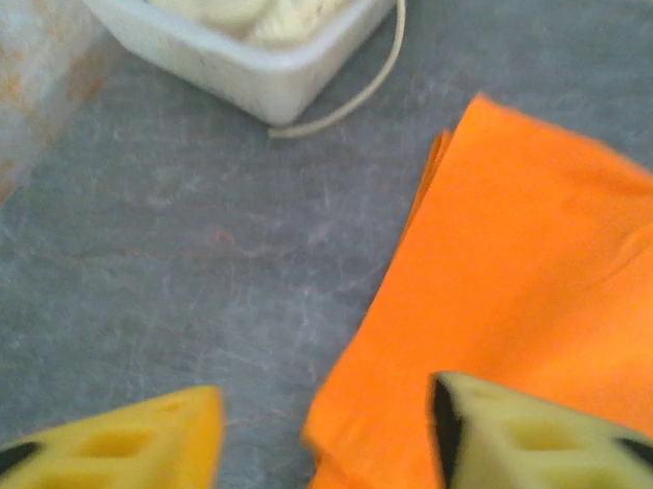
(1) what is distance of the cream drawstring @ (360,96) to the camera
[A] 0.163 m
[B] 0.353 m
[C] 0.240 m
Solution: B
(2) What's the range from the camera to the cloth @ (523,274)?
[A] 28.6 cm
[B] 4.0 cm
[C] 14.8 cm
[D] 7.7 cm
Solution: A
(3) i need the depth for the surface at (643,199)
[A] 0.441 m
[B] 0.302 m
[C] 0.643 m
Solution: B
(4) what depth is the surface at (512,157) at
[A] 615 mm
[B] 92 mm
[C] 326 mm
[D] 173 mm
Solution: C
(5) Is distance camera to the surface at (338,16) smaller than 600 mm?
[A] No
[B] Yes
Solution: B
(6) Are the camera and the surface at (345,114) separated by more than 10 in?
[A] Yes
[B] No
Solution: A
